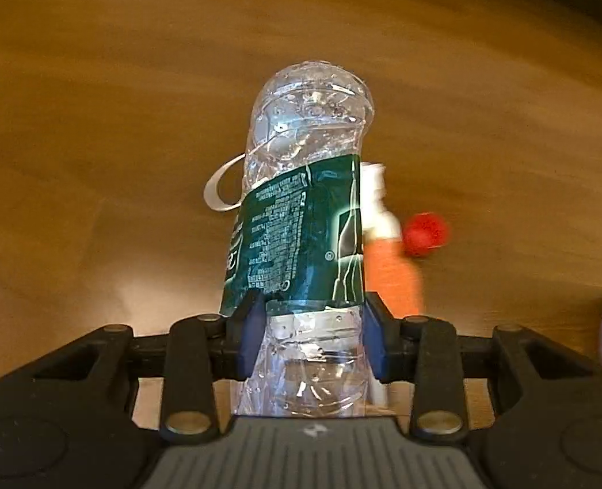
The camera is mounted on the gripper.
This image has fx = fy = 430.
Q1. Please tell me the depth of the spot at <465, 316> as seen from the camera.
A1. 377 mm from the camera.

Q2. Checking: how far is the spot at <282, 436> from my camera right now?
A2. Its depth is about 62 mm.

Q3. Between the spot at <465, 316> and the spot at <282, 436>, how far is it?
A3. Roughly 354 mm.

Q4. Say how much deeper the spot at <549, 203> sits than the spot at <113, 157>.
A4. Looks like 65 mm.

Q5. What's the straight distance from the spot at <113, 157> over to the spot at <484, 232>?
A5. Around 381 mm, point to point.

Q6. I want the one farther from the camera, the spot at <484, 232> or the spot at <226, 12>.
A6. The spot at <226, 12> lies farther out.

